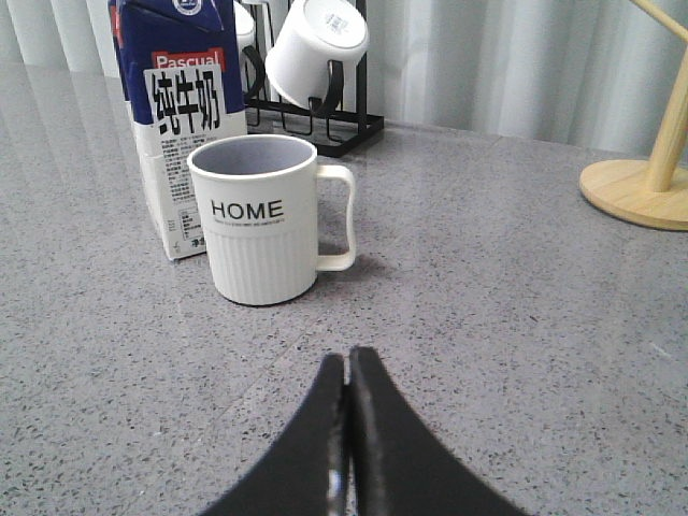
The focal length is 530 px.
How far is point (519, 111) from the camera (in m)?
0.67
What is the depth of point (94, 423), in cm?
27.7
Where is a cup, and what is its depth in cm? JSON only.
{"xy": [263, 217], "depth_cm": 32.2}
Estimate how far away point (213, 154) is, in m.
0.35
